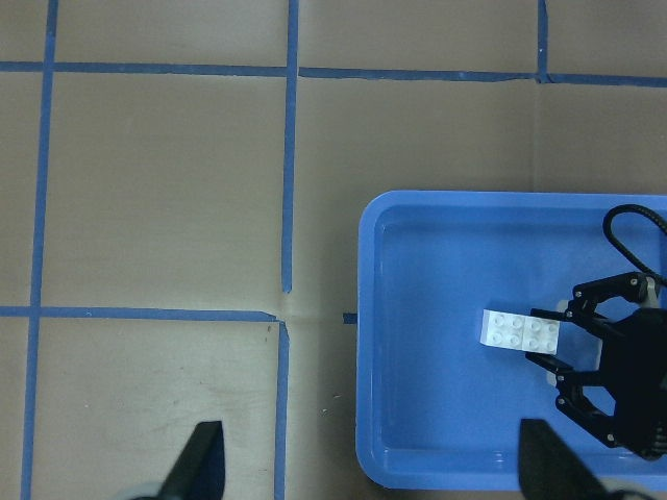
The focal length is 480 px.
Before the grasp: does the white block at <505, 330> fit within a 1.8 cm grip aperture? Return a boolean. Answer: False
